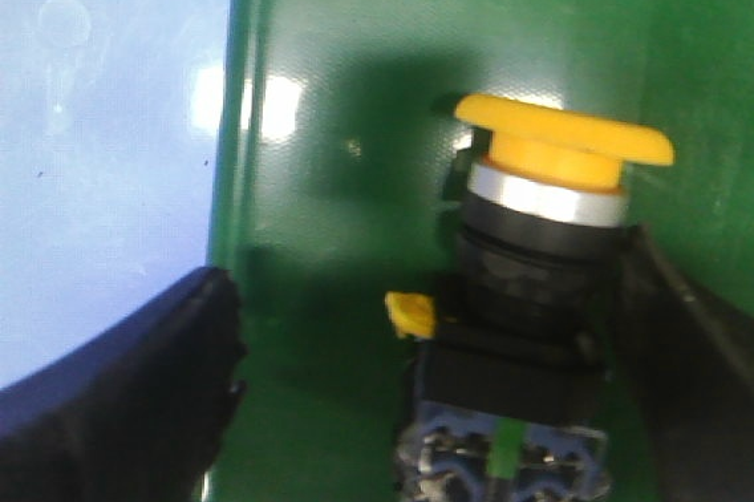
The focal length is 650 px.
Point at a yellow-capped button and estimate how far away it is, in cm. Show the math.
Position in the image: (574, 150)
Endpoints: (554, 183), (569, 111)
Size in the image = sqrt((569 - 554)^2 + (183 - 111)^2) = 74 px
Actual size ≈ 1.3 cm
Distance = focal length * actual size / size in the image = 650 * 1.3 / 74 = 11.4 cm
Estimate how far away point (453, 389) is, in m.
0.113
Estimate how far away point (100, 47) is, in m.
0.203
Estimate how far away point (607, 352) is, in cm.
12.4
